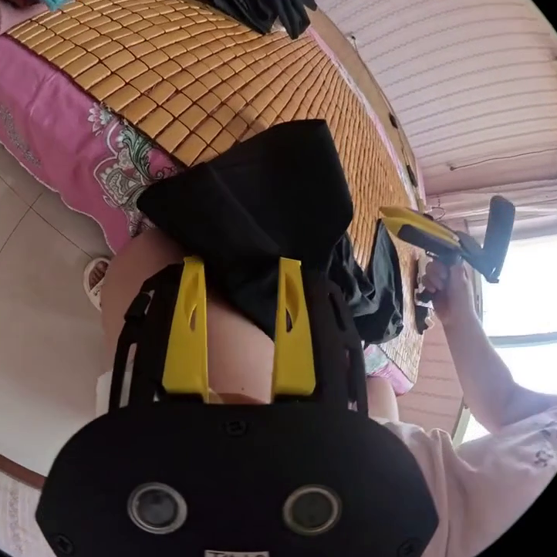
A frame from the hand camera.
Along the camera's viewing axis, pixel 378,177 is 70.1 centimeters out.
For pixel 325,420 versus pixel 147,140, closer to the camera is pixel 325,420.
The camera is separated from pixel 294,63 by 38.4 centimeters.
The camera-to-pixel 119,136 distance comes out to 15.3 centimeters.
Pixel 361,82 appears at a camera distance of 87.3 centimeters.
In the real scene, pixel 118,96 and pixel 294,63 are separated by 48.7 centimeters, point to point.
